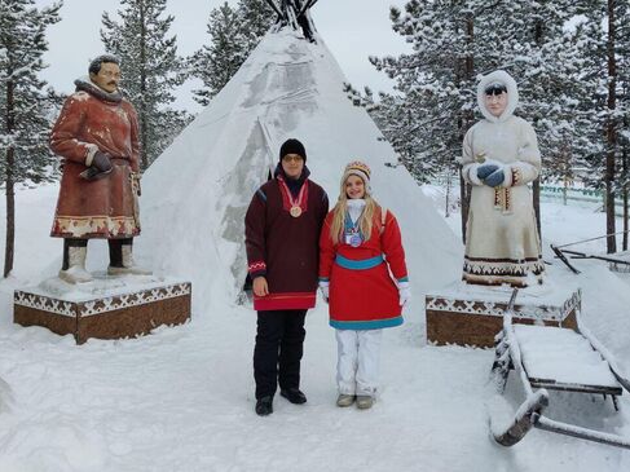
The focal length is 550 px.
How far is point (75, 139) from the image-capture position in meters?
5.30

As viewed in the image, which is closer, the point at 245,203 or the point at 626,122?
the point at 245,203

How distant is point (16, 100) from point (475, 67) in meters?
10.4

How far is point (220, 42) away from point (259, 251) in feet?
46.7

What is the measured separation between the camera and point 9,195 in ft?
44.1

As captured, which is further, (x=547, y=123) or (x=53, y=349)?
(x=547, y=123)

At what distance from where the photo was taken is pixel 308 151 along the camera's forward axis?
7.89 meters

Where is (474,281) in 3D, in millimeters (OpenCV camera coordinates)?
(1569, 447, 5368)

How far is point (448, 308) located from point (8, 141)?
1078 cm

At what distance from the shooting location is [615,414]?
10.5ft

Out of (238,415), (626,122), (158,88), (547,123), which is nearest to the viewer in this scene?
(238,415)

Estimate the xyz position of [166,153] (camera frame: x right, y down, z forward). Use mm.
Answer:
(-2314, -1290, 8669)

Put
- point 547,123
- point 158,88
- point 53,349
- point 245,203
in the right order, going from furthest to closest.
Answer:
point 158,88 → point 547,123 → point 245,203 → point 53,349

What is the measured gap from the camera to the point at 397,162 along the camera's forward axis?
8692 mm

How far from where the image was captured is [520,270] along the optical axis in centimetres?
522

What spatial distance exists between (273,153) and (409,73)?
333 cm

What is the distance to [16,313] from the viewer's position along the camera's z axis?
549 cm

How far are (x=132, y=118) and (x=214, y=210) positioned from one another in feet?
5.97

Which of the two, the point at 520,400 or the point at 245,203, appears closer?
the point at 520,400

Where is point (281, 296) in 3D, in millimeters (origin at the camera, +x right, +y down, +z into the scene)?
(-216, 394, 3569)

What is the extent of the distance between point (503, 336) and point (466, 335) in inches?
42.0

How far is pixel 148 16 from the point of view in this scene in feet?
65.2

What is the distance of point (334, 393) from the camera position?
13.0 ft
